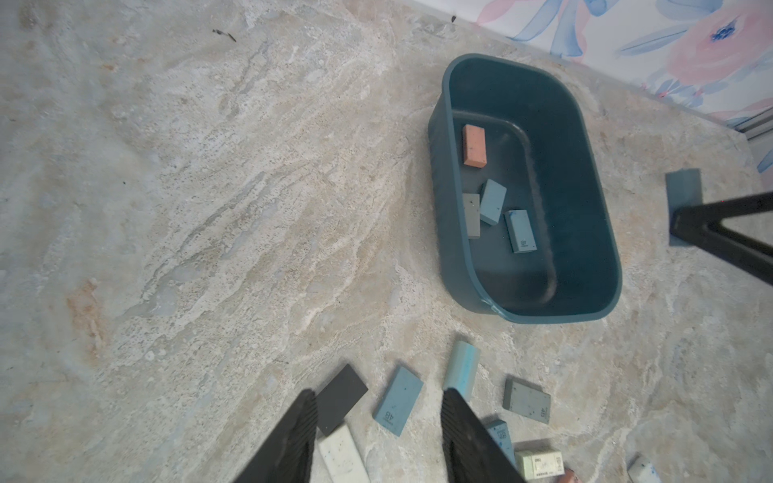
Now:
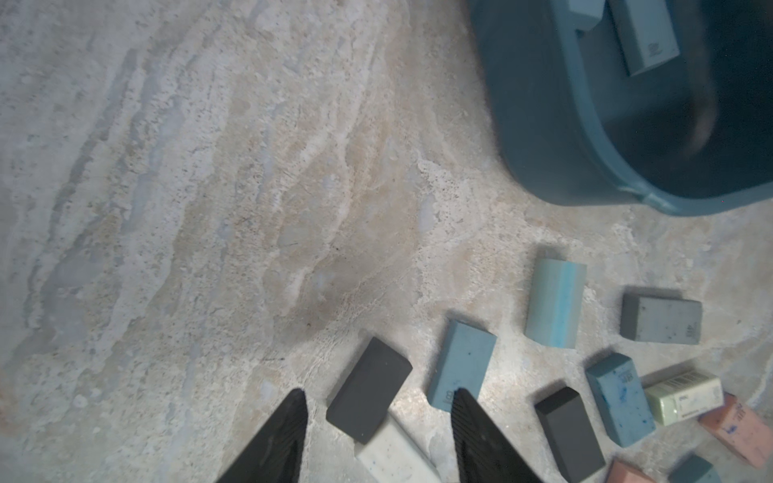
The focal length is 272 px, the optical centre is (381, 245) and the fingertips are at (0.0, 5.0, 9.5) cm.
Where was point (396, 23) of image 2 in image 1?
[398, 195]
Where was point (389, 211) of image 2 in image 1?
[374, 289]
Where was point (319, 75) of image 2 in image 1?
[353, 208]
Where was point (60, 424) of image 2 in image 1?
[129, 368]
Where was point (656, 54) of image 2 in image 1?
[524, 246]
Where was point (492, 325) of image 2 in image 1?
[422, 377]
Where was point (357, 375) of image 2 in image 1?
[331, 387]
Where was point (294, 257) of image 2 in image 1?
[313, 300]
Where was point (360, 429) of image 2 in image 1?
[325, 423]
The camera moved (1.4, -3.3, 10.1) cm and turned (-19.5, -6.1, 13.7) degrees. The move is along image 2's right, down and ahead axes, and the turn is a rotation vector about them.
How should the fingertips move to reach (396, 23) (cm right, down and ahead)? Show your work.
Match in image 1: (398, 195)
Lens distortion: small, but non-square pixels can throw off triangulation
Depth by eye ≈ 14.5 cm
Right of the camera ≈ 0.8 cm
Down from the camera ≈ -11.1 cm
From the fingertips = (right, down, depth) − fingertips = (0.8, -11.1, 14.5) − (0.0, 5.0, 9.5) = (0.8, -16.1, 5.0) cm
Between the fingers? no
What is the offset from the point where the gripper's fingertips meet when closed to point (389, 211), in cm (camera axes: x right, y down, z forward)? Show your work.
Match in image 1: (374, 289)
Lens distortion: small, but non-square pixels can throw off triangulation
Depth by eye ≈ 14.6 cm
Right of the camera = (x − centre x) × depth / focal length = (389 − 381) × 14.6 / 272 = 0.4 cm
Down from the camera = (y − centre y) × depth / focal length = (211 − 245) × 14.6 / 272 = -1.8 cm
From the fingertips = (right, down, depth) − fingertips = (0.4, -1.8, 14.6) − (0.0, 5.0, 9.5) = (0.4, -6.8, 5.1) cm
Between the fingers? no
